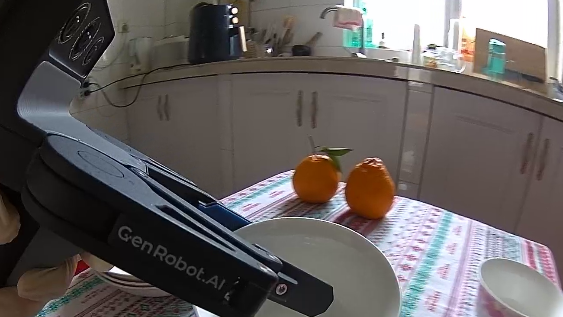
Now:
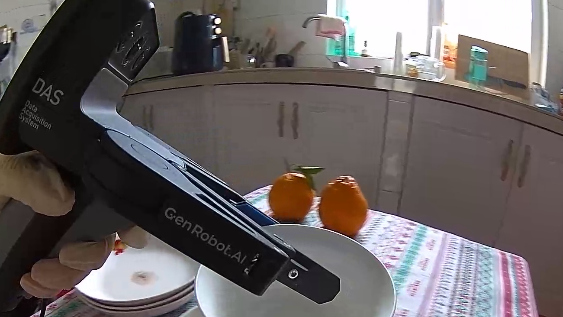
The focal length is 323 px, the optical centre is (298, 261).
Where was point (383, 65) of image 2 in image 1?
[401, 57]
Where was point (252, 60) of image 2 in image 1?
[270, 50]
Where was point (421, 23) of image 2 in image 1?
[438, 16]
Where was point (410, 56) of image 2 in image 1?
[428, 48]
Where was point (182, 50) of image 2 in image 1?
[199, 40]
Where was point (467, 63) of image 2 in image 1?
[485, 56]
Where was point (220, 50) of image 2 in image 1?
[237, 40]
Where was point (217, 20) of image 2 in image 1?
[233, 10]
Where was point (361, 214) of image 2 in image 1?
[388, 197]
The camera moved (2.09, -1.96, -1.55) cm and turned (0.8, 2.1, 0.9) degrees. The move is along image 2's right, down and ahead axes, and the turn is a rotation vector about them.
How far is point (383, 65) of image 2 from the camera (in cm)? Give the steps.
In image 1: (401, 57)
Lens distortion: too large to triangulate
Estimated depth ≈ 131.7 cm
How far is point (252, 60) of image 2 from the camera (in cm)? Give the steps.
In image 1: (270, 50)
Lens distortion: too large to triangulate
Estimated depth ≈ 134.2 cm
